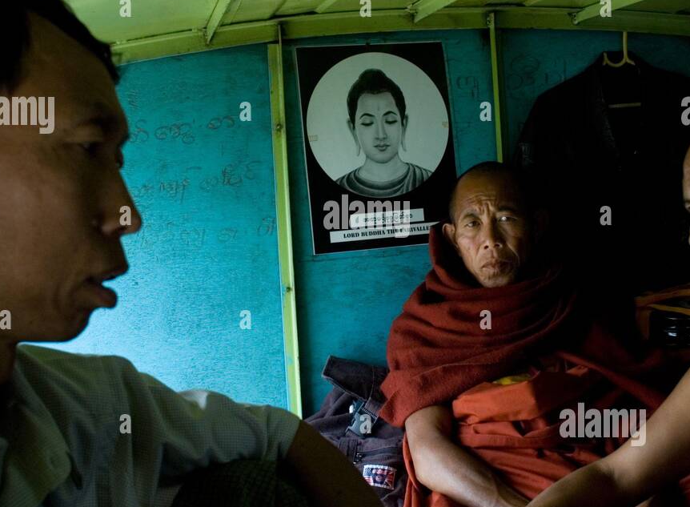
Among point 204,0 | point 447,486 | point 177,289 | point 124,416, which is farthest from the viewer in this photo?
point 177,289

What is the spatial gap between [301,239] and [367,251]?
337mm

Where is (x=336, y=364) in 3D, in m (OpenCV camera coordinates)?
(-0.04, 0.53, 3.60)

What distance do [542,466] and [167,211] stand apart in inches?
81.9

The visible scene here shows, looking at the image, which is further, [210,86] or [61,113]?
[210,86]

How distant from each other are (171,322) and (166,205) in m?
0.56

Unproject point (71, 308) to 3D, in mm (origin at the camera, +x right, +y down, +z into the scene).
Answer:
(-358, 72, 994)

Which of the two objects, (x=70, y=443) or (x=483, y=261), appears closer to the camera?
(x=70, y=443)

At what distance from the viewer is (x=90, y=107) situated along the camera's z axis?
39.5 inches

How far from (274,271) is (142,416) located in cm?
254

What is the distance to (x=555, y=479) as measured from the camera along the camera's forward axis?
2.40 meters

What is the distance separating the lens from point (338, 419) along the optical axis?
3465 millimetres

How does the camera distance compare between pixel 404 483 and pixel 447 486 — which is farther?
pixel 404 483

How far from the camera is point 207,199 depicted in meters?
3.64

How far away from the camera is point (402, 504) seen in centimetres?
296

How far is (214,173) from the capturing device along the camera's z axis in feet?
12.0

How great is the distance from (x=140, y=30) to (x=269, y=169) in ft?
2.83

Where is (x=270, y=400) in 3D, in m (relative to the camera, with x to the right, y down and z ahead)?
(-0.37, 0.73, 3.71)

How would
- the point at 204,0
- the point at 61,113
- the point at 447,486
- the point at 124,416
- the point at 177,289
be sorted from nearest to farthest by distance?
the point at 61,113 → the point at 124,416 → the point at 447,486 → the point at 204,0 → the point at 177,289

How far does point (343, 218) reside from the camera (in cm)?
377

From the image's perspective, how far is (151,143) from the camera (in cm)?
357

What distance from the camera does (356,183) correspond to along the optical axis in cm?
378

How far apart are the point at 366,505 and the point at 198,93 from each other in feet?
8.94
